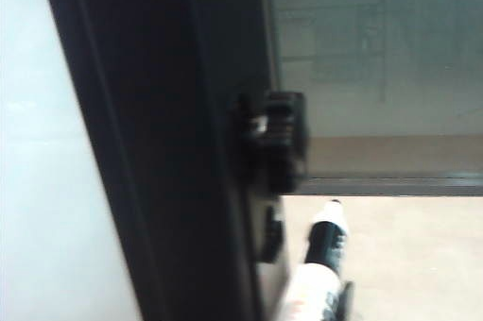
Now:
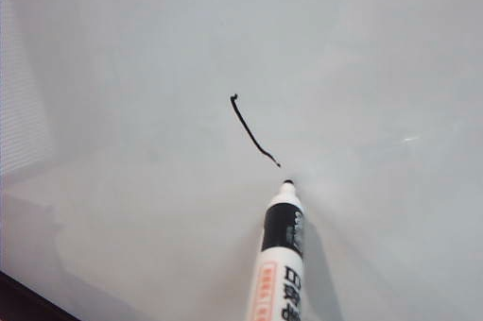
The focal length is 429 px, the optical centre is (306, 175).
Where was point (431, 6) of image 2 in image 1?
out of view
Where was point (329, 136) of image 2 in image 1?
out of view
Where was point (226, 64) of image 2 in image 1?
out of view
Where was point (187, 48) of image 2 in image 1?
out of view
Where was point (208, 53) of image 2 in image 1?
out of view
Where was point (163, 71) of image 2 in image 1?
out of view
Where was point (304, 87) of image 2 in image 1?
out of view
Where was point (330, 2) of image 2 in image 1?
out of view
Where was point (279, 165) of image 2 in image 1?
out of view
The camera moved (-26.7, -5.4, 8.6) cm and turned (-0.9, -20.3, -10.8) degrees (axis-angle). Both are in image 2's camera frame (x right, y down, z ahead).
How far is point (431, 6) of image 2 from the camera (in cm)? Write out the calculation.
In image 1: out of view, so can't triangulate
Estimated depth ≈ 12.9 cm
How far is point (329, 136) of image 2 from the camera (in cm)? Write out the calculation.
In image 1: out of view, so can't triangulate
Estimated depth ≈ 16.8 cm
